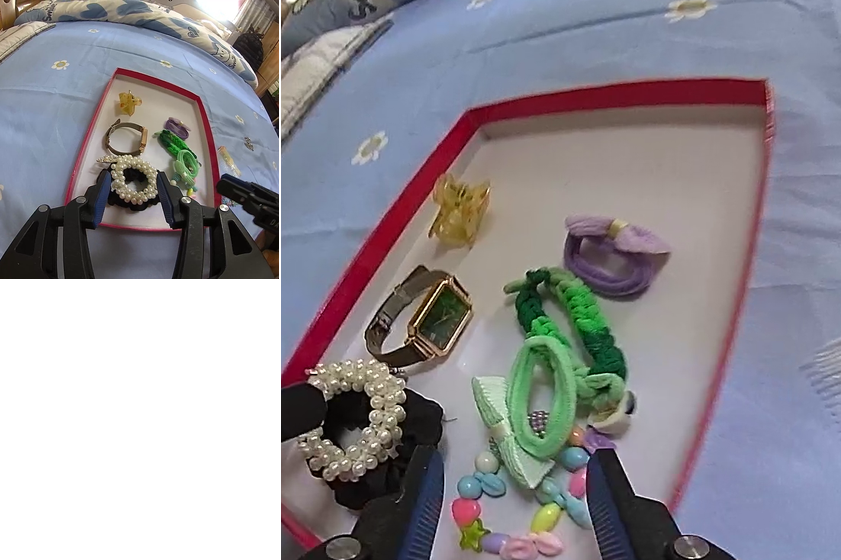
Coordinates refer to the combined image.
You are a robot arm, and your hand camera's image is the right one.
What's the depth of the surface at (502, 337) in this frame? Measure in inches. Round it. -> 8 inches
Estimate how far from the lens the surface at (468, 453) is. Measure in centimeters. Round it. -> 18 centimeters
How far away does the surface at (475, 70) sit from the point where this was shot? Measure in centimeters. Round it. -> 42 centimeters
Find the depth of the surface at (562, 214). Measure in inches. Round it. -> 10 inches
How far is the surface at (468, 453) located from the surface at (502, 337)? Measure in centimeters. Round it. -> 6 centimeters
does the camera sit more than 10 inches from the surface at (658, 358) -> no
